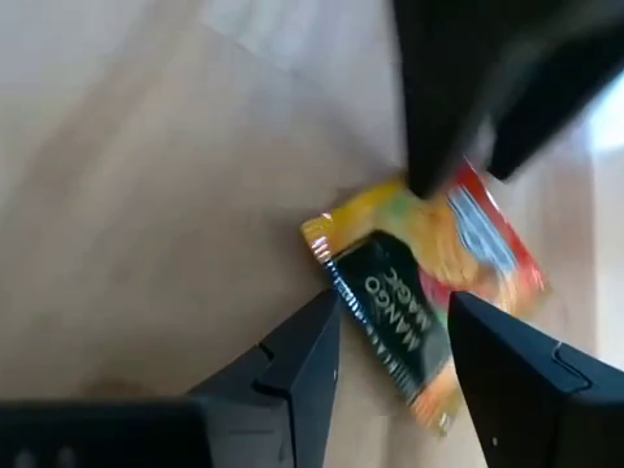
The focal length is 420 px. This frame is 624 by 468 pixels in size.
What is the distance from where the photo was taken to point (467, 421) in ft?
0.361

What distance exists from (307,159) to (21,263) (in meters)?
0.061

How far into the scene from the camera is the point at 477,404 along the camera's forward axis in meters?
0.084

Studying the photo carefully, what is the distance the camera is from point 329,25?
0.397ft

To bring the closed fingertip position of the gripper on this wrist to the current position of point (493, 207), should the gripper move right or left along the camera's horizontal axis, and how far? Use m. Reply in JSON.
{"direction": "right", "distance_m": 0.032}

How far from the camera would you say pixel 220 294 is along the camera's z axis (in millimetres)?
91

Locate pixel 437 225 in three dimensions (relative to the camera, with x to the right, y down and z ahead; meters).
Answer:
(0.035, -0.002, 0.116)

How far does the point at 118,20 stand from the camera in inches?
3.74

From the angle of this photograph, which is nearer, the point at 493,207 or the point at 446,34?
the point at 446,34

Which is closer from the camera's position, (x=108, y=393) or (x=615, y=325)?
(x=108, y=393)

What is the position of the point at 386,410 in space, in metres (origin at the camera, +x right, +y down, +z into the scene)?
(0.018, 0.043, 0.101)

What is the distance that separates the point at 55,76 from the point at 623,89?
0.787ft

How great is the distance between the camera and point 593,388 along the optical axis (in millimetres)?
56

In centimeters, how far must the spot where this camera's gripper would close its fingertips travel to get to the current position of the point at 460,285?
1.9

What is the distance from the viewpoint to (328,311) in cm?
9.0

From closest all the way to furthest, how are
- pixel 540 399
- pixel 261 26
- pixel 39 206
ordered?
pixel 540 399, pixel 39 206, pixel 261 26

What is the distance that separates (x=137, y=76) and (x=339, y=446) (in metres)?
0.092

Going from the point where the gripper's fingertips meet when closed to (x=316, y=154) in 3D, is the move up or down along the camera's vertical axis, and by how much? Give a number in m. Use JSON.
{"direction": "up", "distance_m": 0.039}

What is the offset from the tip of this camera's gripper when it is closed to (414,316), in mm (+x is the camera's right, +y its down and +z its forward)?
(2, 2, -2)

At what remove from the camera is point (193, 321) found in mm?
87

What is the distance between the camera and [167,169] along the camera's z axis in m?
0.092

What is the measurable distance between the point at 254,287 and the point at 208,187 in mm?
24

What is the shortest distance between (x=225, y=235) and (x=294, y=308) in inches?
0.88

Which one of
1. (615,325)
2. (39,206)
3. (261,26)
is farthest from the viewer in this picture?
(615,325)

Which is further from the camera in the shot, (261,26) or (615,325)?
(615,325)

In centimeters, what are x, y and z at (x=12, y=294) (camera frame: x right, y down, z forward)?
(-5.0, 1.0, 7.6)

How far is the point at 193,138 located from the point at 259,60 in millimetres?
28
